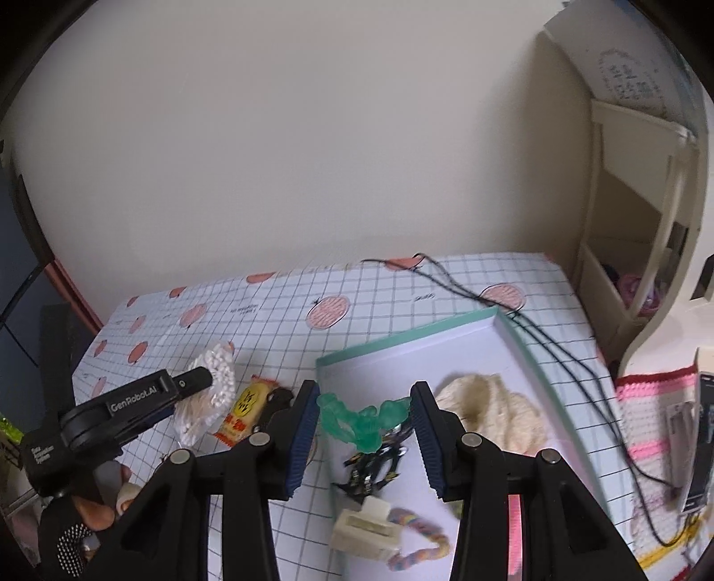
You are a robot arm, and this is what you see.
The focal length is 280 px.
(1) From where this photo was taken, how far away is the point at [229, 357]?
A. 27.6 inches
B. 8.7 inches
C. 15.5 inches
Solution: B. 8.7 inches
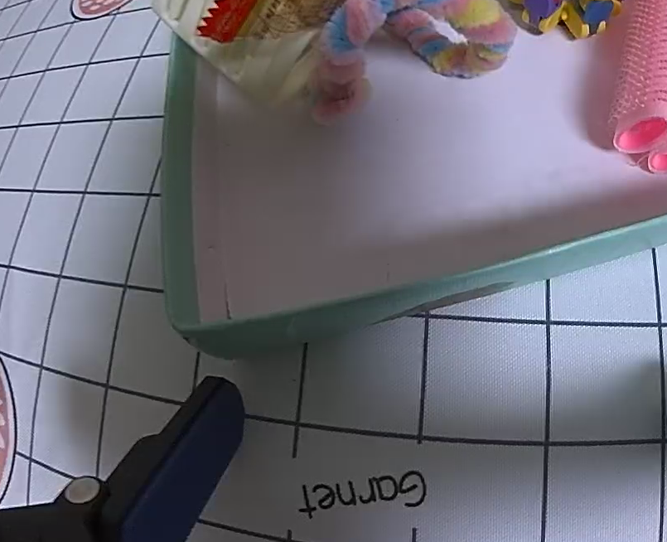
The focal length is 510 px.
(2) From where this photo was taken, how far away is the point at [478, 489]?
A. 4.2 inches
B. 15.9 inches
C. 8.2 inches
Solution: A. 4.2 inches
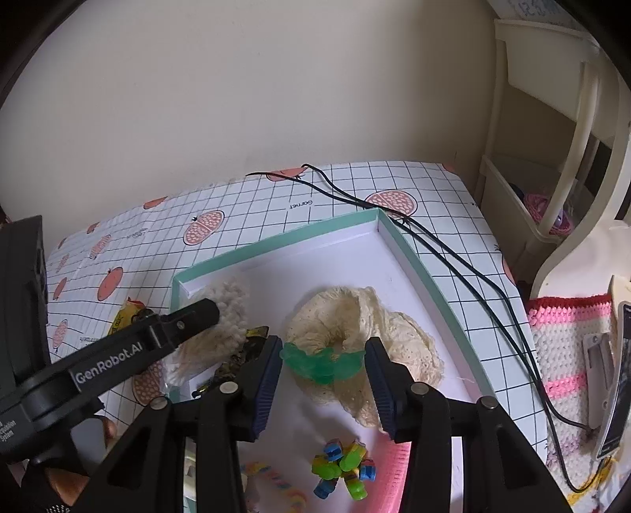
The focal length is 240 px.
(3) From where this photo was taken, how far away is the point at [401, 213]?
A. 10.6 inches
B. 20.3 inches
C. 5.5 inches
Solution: A. 10.6 inches
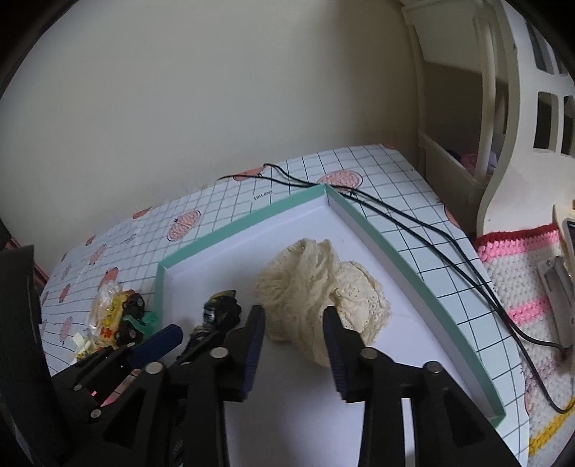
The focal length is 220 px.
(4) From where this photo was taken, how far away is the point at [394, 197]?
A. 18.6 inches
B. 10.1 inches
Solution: B. 10.1 inches
